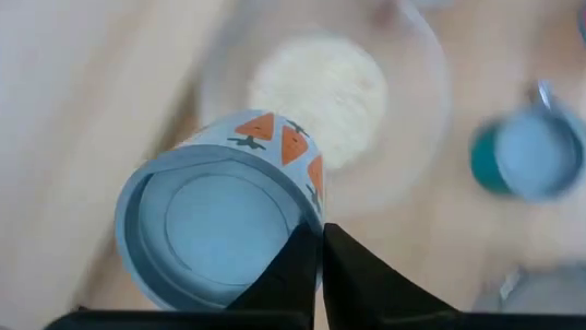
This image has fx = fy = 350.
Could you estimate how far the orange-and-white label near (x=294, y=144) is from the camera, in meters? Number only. 0.12
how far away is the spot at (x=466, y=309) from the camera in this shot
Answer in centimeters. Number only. 27
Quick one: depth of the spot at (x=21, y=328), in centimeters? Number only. 21
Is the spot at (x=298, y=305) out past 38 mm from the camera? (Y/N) Y
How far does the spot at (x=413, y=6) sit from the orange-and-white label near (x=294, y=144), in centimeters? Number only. 22
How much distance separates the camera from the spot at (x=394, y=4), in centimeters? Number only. 28
